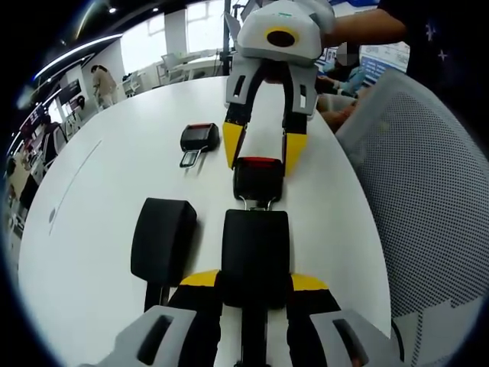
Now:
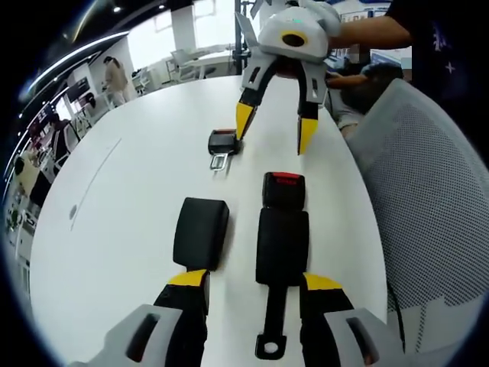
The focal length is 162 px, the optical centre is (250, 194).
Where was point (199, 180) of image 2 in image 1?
[168, 179]
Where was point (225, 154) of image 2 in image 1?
[198, 151]
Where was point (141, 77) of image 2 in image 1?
[132, 81]
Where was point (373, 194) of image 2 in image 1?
[368, 193]
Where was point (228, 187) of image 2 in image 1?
[199, 187]
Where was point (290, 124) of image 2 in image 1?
[274, 120]
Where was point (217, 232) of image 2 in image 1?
[178, 239]
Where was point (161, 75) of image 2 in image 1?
[151, 80]
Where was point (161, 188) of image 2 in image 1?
[130, 189]
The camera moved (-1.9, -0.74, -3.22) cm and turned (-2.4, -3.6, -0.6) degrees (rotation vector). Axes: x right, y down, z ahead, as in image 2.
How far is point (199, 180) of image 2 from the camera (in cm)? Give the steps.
Same point in image 1: (168, 179)
Lens distortion: too large to triangulate
Depth ≈ 23.0 cm
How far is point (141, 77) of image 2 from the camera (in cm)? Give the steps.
Same point in image 1: (132, 81)
Lens distortion: too large to triangulate
Depth ≈ 241.5 cm
